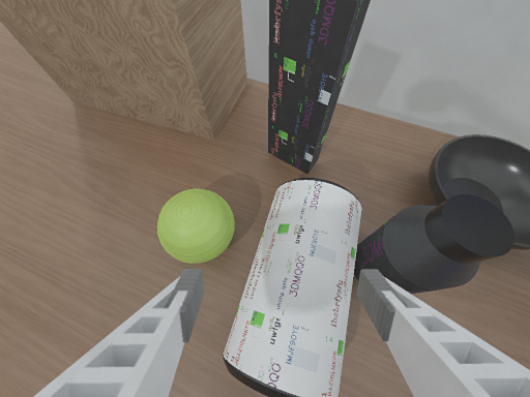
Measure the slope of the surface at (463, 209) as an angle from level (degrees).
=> 0
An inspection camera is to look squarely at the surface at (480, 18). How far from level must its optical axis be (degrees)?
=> 0
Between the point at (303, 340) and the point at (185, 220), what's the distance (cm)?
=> 10
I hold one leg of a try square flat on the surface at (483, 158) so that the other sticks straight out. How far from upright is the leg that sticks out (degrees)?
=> 50
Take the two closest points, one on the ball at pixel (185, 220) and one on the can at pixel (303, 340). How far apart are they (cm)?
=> 2
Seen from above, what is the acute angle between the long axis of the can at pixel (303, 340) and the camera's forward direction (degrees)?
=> 18
